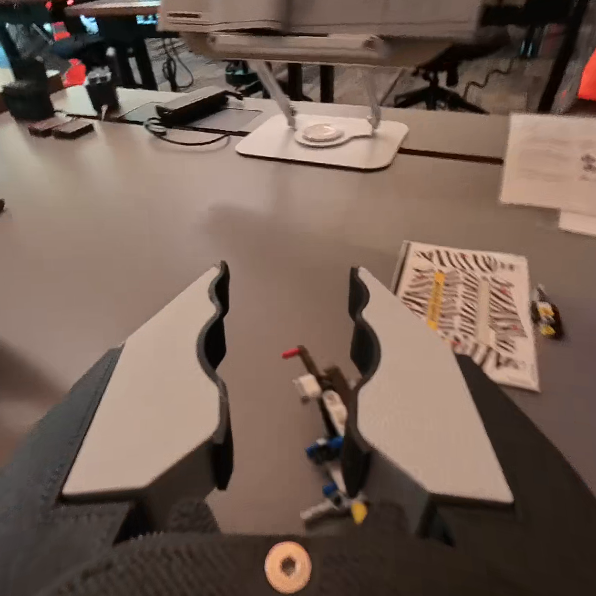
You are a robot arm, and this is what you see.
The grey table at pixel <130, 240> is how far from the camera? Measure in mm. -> Approximately 406 millimetres
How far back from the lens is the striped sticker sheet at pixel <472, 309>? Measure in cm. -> Approximately 30.6 centimetres
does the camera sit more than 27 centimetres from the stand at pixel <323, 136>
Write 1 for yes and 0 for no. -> 1
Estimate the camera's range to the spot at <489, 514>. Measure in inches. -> Approximately 2.4 inches
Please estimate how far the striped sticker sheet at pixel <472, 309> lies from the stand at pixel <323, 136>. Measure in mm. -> Approximately 358 millimetres
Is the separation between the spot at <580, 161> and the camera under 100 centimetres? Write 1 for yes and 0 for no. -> 1
